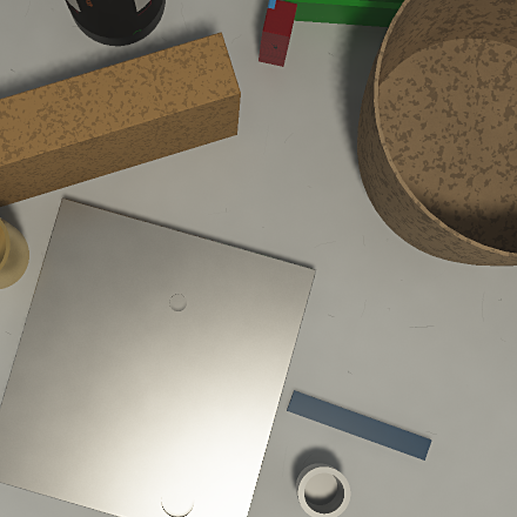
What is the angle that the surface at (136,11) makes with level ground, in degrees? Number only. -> 90
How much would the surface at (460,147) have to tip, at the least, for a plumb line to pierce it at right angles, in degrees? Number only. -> 0
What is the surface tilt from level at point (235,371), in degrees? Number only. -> 0
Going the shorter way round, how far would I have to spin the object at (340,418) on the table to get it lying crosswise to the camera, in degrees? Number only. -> 20
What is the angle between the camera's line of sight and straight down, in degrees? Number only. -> 7
